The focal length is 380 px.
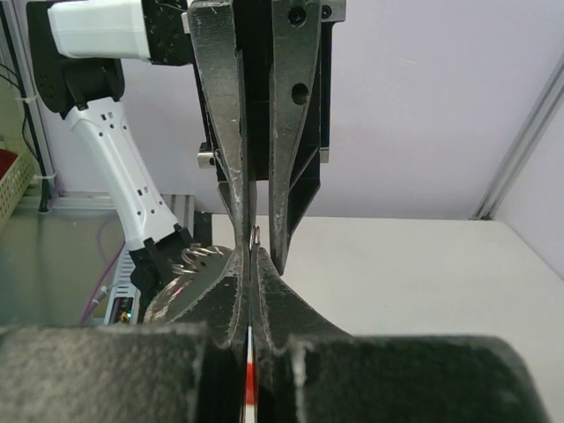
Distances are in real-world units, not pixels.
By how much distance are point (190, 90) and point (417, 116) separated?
46.8 centimetres

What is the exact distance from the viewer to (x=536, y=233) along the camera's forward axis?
0.866 m

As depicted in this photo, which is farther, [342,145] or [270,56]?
[342,145]

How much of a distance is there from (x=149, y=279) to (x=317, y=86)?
1.294 feet

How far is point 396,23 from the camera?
2.282 feet

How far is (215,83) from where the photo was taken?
16.9cm

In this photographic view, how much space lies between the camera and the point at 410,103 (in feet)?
2.611

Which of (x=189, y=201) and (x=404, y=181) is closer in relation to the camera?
(x=189, y=201)

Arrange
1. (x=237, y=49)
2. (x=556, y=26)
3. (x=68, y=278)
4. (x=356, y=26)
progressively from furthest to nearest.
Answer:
(x=556, y=26) > (x=356, y=26) > (x=68, y=278) > (x=237, y=49)

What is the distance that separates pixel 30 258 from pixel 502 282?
87.5 cm

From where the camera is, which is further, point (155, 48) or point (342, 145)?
point (342, 145)

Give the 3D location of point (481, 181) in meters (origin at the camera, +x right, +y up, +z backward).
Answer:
(0.480, 0.072, -0.952)

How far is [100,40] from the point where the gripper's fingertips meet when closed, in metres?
0.331

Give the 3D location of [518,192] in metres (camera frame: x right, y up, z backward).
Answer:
(0.543, 0.044, -0.911)

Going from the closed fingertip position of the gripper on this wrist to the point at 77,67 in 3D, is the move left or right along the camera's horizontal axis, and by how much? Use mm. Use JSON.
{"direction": "left", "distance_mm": 229}

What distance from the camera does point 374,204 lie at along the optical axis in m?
0.942

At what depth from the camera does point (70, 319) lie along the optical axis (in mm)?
540

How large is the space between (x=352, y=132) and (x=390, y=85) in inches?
4.58

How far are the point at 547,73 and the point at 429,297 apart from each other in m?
0.523

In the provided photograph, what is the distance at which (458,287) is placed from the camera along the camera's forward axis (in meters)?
0.736

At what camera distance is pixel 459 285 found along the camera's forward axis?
0.739m

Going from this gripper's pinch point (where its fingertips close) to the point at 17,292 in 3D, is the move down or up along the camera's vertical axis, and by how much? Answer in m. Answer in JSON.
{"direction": "down", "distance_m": 0.109}

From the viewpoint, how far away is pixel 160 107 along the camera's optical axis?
0.713 metres

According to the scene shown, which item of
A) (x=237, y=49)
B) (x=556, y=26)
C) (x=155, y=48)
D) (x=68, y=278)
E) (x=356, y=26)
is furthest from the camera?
(x=556, y=26)

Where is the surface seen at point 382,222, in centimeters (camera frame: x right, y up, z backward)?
(22.2, -2.5, -86.9)

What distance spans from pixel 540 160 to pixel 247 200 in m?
0.899

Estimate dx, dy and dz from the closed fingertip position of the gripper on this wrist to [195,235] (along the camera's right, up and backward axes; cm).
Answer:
(-16.1, -3.1, -59.9)
